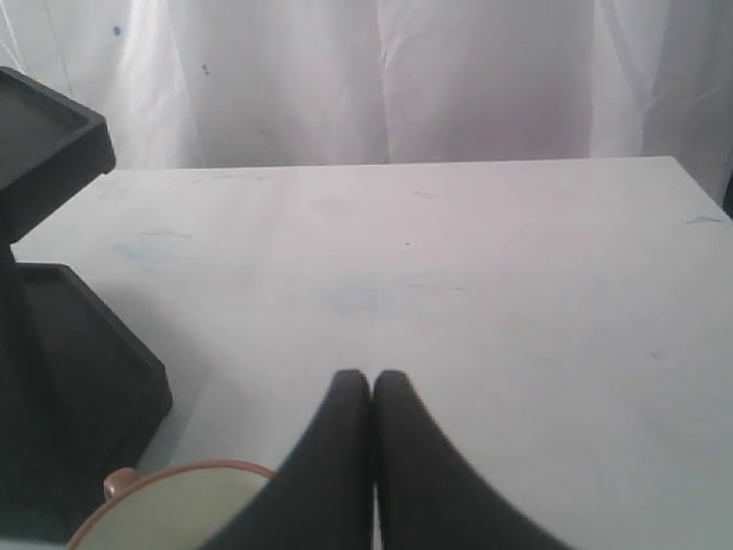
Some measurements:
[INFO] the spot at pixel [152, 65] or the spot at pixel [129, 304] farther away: The spot at pixel [152, 65].
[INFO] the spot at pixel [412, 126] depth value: 75.4 cm.
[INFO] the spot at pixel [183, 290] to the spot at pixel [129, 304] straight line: 4.1 cm.
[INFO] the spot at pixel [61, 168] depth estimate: 28.0 cm.
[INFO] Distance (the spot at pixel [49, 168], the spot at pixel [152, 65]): 54.8 cm.
